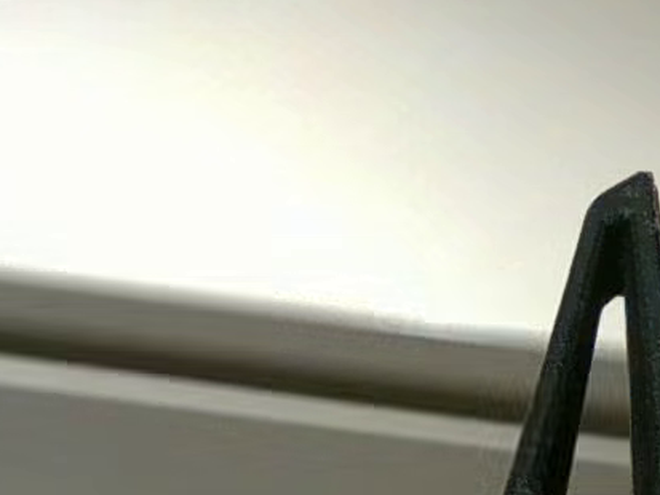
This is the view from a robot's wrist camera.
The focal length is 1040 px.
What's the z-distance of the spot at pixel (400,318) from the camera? ~290 mm
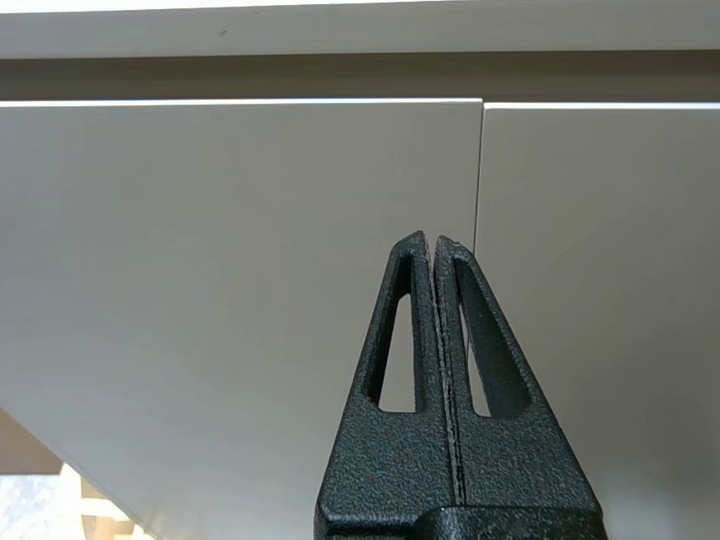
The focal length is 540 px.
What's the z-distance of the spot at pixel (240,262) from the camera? ~372 mm
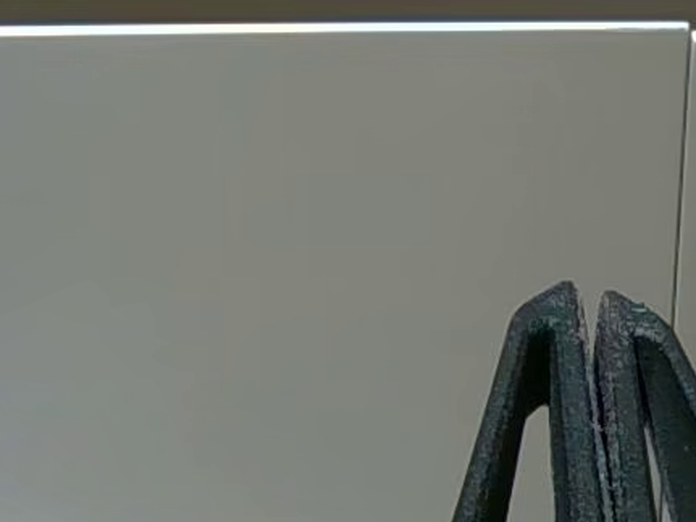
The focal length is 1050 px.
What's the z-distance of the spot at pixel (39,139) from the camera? ~336 mm
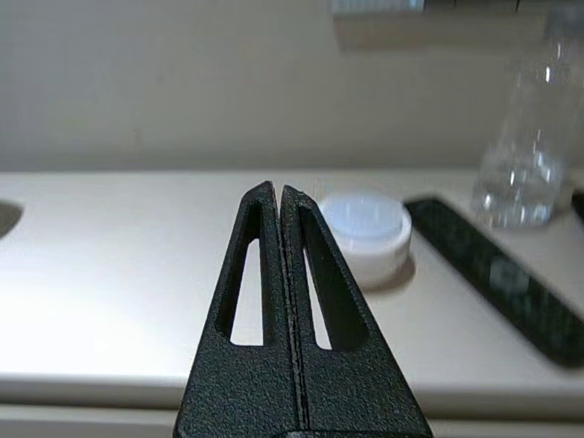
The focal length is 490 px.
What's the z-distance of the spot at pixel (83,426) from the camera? ~348 mm
